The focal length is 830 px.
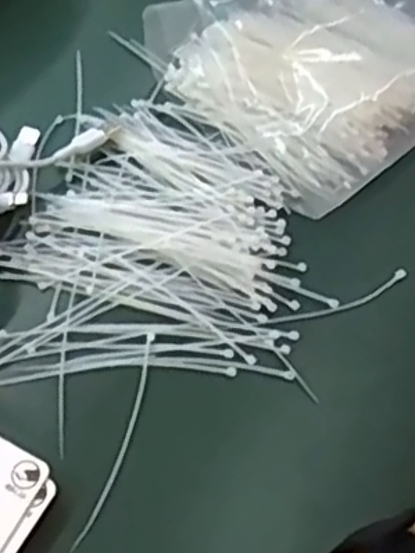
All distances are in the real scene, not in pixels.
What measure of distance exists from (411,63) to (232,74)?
0.115 m

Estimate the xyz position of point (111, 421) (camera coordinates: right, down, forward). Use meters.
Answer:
(-0.049, 0.073, 0.424)

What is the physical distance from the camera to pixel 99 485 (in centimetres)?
40.7

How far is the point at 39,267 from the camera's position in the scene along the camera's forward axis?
0.462 metres

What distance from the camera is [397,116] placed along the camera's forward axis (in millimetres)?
505

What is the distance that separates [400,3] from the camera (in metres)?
0.562

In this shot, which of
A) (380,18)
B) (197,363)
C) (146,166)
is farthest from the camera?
(380,18)

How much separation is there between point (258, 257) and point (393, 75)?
15.2 centimetres

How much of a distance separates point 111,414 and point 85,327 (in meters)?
0.050

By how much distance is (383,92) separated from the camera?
19.94 inches

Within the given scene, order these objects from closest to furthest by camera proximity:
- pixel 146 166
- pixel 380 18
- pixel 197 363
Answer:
pixel 197 363
pixel 146 166
pixel 380 18

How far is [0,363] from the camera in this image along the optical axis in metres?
0.434

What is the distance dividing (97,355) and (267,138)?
168 millimetres

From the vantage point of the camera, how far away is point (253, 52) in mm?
518

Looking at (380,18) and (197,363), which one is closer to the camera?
(197,363)

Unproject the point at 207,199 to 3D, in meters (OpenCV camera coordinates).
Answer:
(0.000, -0.045, 0.484)

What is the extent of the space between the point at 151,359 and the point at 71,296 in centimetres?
5.8

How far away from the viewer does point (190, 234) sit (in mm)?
471

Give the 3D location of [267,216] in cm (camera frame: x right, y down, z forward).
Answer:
(3.3, -3.5, 47.9)

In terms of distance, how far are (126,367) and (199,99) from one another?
181 millimetres

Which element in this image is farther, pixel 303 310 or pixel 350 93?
pixel 350 93

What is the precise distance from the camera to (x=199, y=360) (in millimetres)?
441
